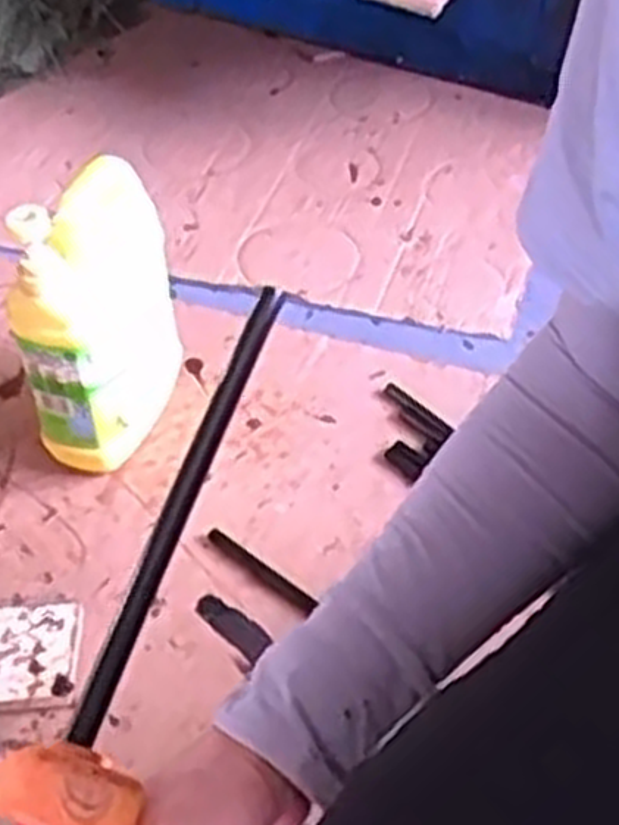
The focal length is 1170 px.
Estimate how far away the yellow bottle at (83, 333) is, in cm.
90.8
